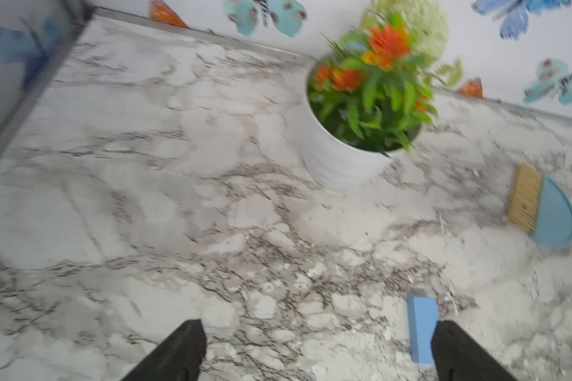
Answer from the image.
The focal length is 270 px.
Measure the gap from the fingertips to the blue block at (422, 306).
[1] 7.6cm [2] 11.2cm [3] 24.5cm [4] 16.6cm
3
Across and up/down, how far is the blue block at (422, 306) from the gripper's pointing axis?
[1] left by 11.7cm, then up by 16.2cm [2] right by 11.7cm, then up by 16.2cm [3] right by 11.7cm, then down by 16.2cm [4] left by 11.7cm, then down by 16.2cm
3
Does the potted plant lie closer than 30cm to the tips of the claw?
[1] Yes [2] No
1
